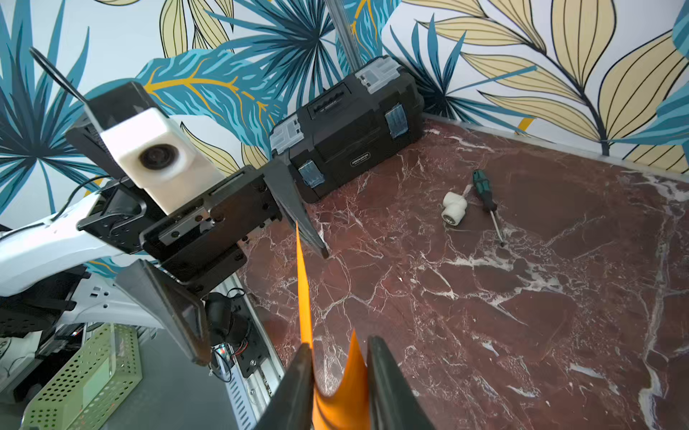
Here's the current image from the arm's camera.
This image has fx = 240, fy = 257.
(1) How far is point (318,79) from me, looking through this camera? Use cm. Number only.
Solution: 79.2
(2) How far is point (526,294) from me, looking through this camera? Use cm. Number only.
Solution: 41.1
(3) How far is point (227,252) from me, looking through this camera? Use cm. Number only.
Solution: 21.1
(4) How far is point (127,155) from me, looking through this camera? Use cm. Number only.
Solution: 13.0
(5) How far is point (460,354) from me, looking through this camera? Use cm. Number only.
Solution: 40.7
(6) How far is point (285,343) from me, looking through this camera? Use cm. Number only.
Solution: 55.1
